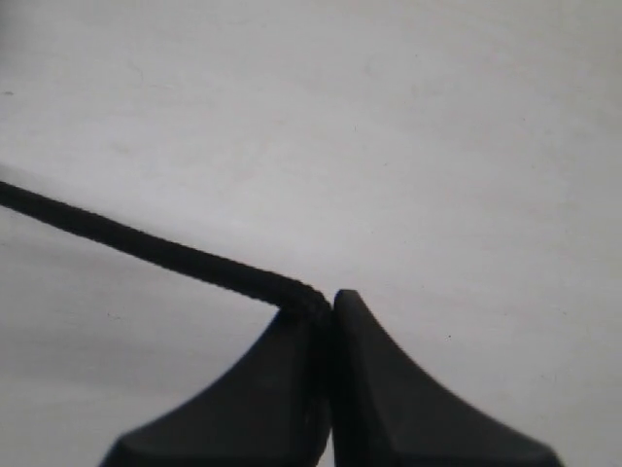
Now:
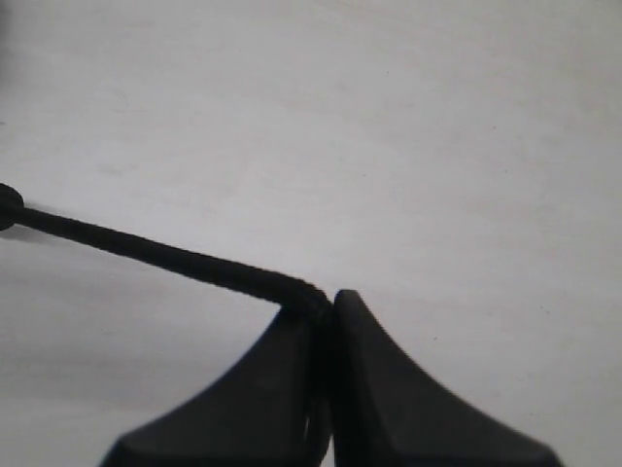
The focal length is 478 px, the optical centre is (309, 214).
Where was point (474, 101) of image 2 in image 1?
[501, 90]
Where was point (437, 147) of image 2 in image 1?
[460, 137]
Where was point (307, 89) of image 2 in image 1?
[328, 70]
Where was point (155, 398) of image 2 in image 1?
[158, 385]
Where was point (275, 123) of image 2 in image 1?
[293, 104]
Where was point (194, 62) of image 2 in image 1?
[211, 36]
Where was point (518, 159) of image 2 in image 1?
[542, 153]
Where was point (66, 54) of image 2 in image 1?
[76, 22]
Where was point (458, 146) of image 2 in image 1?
[481, 137]
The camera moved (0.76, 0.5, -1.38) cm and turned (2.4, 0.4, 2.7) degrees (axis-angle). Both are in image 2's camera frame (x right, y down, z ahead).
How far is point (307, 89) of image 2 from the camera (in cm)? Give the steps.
Match in image 1: (328, 70)
Lens distortion: small
With the camera's turn undone = (328, 70) rotated by (-2.4, -0.4, -2.7) degrees = (318, 91)
Parallax in x = 318 - 307 = 11 px
Pixels from centre = 318 - 309 = 9 px
Depth = (focal length × move right - pixels from centre × move ahead) / parallax = (478 × 0.76 - 9 × (-1.38)) / 11 = (363.28 - (-12.42)) / 11 = 375.7 / 11 = 34.2 cm
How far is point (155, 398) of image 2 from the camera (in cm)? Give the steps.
Match in image 1: (158, 385)
Lens distortion: small
With the camera's turn undone = (158, 385) rotated by (-2.4, -0.4, -2.7) degrees = (161, 416)
Parallax in y = 416 - 398 = 18 px
Pixels from centre = 416 - 214 = 202 px
Depth = (focal length × move down - pixels from centre × move ahead) / parallax = (478 × 0.5 - 202 × (-1.38)) / 18 = (239 - (-278.76)) / 18 = 517.76 / 18 = 28.8 cm
